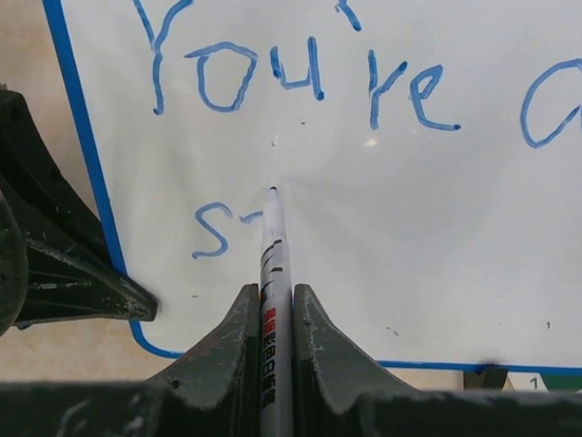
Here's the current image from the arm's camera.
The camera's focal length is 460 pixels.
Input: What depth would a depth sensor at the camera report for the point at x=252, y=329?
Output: The image puts the point at x=252, y=329 at a depth of 101 mm.
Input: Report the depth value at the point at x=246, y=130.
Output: The point at x=246, y=130 lies at roughly 179 mm from the camera.
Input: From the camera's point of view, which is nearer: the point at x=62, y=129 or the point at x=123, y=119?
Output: Of the point at x=62, y=129 and the point at x=123, y=119, the camera is closer to the point at x=123, y=119.
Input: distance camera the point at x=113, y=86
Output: The distance from the camera to the point at x=113, y=86 is 169 mm.
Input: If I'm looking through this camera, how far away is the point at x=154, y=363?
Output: The point at x=154, y=363 appears at a camera distance of 284 mm.
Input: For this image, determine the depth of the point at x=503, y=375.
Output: Seen from the camera, the point at x=503, y=375 lies at a depth of 261 mm.
